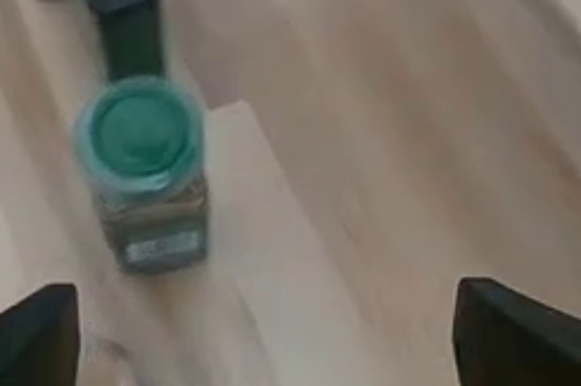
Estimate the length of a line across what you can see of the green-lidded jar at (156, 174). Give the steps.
Actual span ≈ 3.9 cm
Edges: (88, 179), (202, 171)
Span in the image = √((202 − 88)² + (179 − 171)²) = 114 px
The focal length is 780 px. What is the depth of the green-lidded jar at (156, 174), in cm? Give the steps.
Distance from the camera = focal length × actual span / span in the image = 780 × 3.9 / 114 = 26.7 cm
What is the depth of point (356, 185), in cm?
37.6
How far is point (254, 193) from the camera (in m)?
0.375
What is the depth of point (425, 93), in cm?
39.5
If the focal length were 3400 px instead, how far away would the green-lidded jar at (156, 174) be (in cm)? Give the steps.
Distance from the camera = focal length × actual span / span in the image = 3400 × 3.9 / 114 = 116.3 cm
